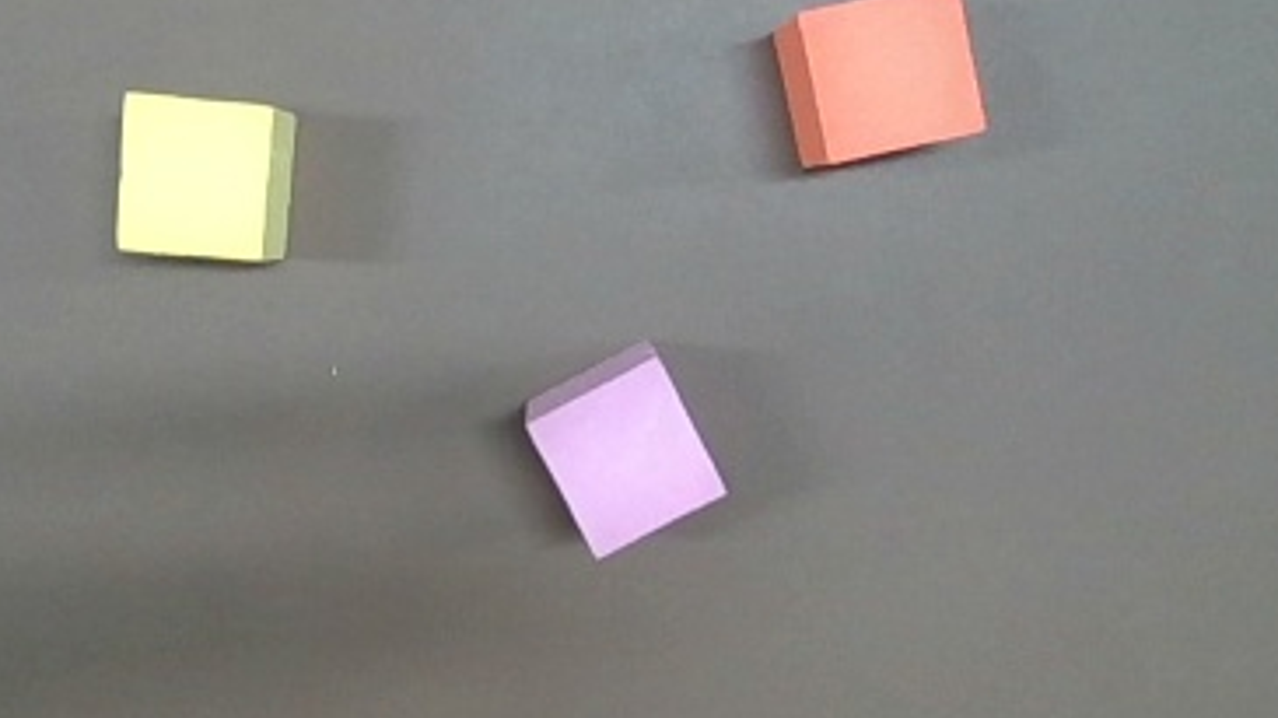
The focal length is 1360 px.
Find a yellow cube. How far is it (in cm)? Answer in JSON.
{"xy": [204, 166], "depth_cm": 53.0}
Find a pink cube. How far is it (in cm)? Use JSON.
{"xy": [617, 446], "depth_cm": 53.7}
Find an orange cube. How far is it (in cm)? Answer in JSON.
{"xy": [884, 78], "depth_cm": 51.4}
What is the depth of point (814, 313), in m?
0.59
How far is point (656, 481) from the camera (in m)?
0.54
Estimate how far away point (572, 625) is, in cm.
60.8
